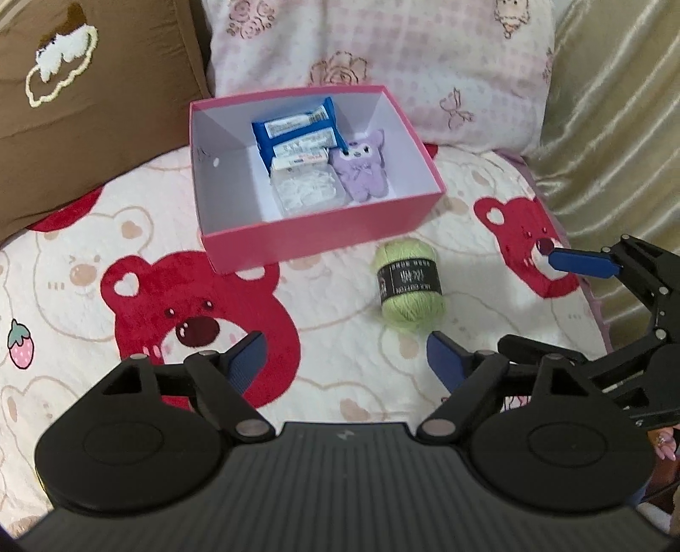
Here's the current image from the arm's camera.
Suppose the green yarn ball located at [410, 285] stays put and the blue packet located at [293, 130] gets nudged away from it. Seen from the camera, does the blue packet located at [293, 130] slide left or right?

left

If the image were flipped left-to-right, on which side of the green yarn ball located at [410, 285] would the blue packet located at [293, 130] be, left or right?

right

